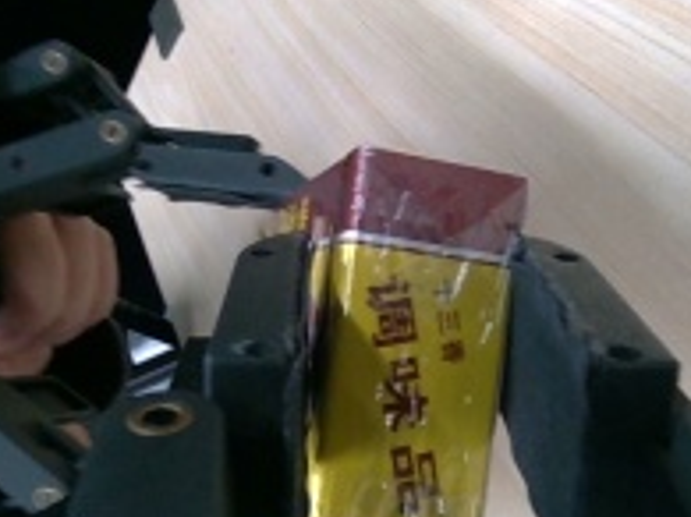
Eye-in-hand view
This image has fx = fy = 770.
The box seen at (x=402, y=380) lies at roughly 9.4 centimeters from the camera.
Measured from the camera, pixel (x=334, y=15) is 29.1 centimeters away.
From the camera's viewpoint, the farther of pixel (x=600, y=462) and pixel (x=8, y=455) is pixel (x=8, y=455).
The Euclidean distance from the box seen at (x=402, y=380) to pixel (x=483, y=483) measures 1.6 centimeters.
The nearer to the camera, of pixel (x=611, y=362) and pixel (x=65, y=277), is pixel (x=611, y=362).
